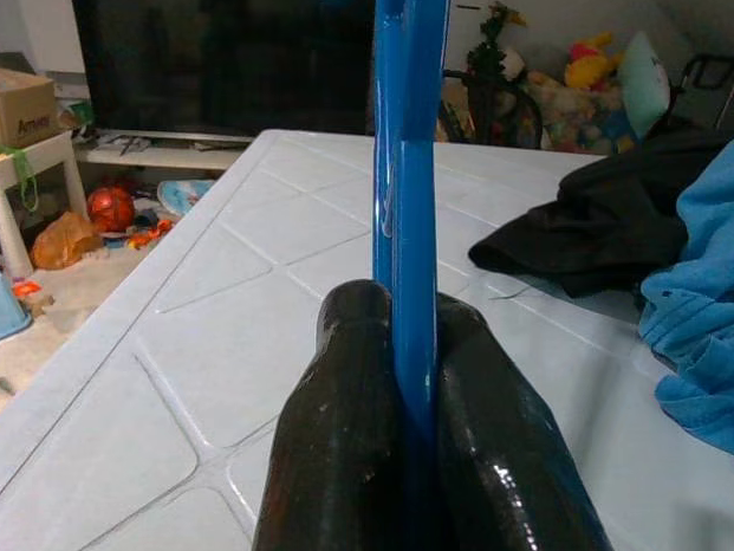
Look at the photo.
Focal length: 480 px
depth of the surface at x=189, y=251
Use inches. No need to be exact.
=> 14 in from the camera.
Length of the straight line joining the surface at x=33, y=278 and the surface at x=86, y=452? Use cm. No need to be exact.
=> Best guess: 178 cm.
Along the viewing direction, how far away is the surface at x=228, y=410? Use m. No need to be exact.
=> Approximately 0.22 m.
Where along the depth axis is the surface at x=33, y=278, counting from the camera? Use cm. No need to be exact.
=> The depth is 164 cm.
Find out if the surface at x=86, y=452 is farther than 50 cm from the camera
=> no
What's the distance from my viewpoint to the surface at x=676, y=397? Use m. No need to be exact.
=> Maybe 0.24 m.
